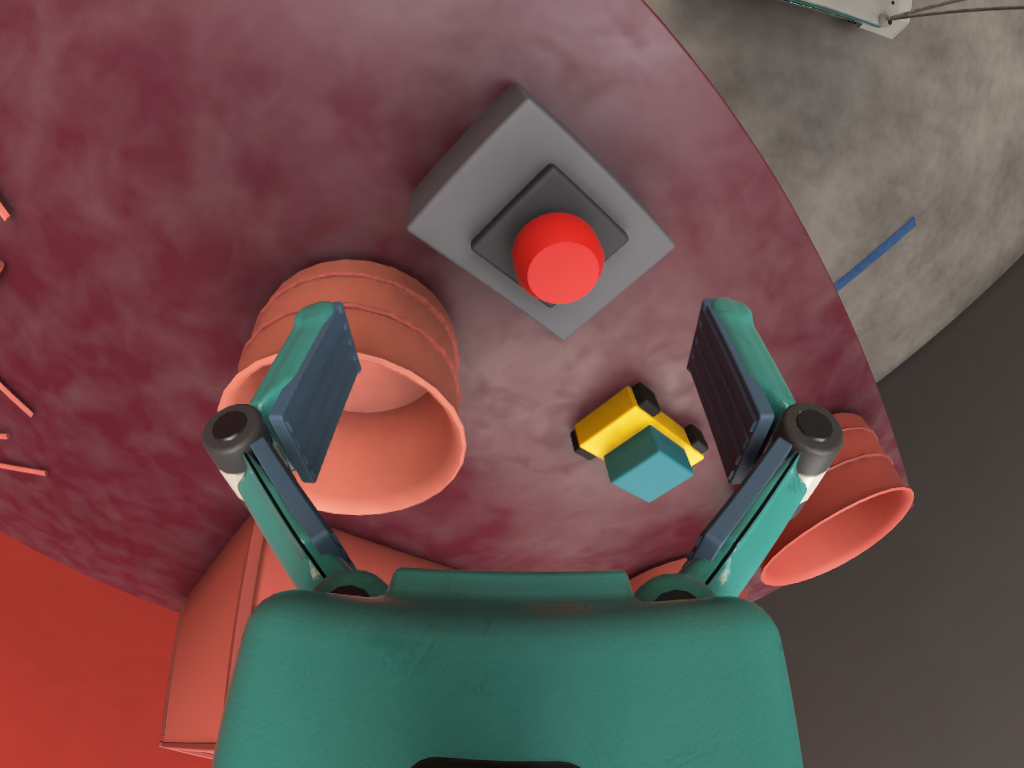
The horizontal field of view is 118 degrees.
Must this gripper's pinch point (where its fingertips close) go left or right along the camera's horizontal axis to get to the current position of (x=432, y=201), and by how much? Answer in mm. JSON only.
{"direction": "left", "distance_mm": 36}

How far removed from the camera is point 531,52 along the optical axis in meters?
0.191

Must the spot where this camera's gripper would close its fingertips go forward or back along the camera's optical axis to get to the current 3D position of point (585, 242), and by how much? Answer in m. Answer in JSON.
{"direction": "forward", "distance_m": 0.045}

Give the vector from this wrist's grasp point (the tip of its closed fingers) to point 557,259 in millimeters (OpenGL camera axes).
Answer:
(14, 32, -47)

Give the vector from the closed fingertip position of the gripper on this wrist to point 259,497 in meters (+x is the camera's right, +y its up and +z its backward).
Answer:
(-0.053, -0.037, 0.047)

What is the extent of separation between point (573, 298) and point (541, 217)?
1.37 inches

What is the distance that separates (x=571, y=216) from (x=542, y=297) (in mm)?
34

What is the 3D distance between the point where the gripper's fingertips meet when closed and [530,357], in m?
0.184

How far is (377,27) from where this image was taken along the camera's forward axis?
6.87 inches

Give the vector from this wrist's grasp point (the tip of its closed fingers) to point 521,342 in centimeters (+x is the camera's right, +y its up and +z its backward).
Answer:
(0.3, 1.1, -17.5)

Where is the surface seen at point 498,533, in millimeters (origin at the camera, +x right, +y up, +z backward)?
(-13, -147, -474)

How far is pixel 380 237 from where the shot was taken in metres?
0.249

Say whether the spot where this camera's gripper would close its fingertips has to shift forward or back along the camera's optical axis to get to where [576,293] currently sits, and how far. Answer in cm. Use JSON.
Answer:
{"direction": "forward", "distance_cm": 5.9}

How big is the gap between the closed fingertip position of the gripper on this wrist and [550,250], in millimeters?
58

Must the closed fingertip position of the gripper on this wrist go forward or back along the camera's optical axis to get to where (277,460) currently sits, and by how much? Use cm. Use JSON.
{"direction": "back", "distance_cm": 4.7}

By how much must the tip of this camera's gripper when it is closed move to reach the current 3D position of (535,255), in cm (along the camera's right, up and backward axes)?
(0.6, 3.3, -4.5)

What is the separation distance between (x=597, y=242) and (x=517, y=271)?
33mm

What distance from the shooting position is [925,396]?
1.396m

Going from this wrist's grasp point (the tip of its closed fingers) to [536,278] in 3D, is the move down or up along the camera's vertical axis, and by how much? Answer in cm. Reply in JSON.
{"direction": "up", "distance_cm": 2.6}

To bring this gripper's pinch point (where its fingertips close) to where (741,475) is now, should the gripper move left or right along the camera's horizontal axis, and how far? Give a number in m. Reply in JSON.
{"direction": "right", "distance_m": 0.051}
